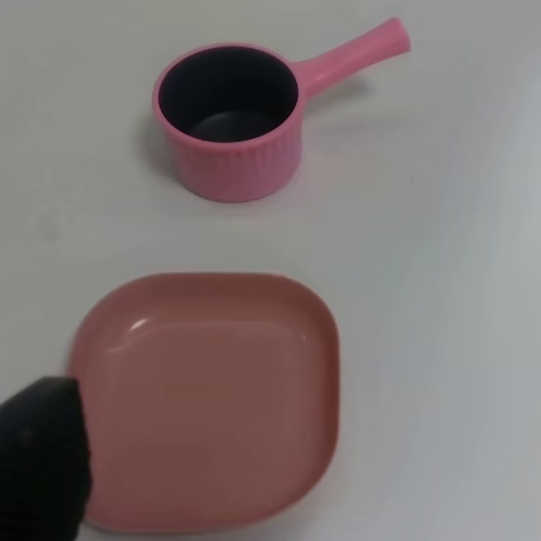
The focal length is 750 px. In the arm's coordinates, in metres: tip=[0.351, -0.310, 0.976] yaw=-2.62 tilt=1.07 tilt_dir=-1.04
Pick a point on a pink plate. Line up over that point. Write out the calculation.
Pink plate: at (206, 373)
Going straight down, the gripper lands: below the picture
Offset right in the picture ~ -0.092 m
Offset up in the picture ~ 0.150 m
Picture right, in the arm's axes = (cos(yaw), sin(yaw)) = (cos(-2.62), sin(-2.62)) = (-0.867, -0.498)
Picture up, in the arm's axes = (-sin(yaw), cos(yaw)) = (0.498, -0.867)
Move = offset right * picture right + offset up * picture up = -0.092 * (-0.867, -0.498) + 0.150 * (0.498, -0.867) = (0.154, -0.084) m
Goal = tip + move = (0.351, -0.310) + (0.154, -0.084) = (0.505, -0.394) m
Length of the move = sqrt(0.154**2 + (-0.084)**2) = 0.175 m
Lined up before the move (within 0.02 m)? 0.175 >= 0.02, so no
